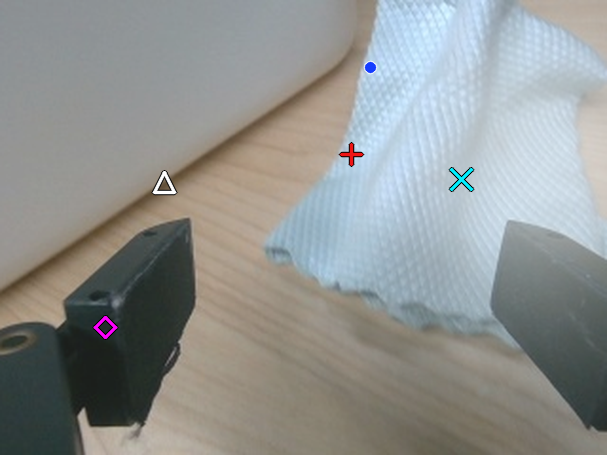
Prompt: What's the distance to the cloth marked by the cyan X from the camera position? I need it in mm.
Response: 138

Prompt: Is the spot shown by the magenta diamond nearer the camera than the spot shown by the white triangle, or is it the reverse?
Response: spot shown by the magenta diamond

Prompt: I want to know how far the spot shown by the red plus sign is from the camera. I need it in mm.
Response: 171

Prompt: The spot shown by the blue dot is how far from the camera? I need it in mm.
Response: 165

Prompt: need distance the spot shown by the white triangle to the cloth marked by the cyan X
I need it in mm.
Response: 135

